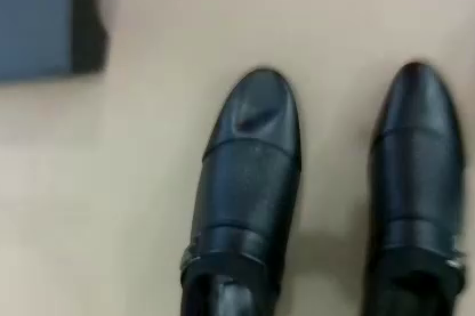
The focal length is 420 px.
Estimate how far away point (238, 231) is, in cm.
29.6
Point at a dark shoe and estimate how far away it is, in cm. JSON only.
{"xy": [233, 261], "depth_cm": 28.0}
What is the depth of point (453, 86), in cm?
31.7
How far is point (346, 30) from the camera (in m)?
0.336
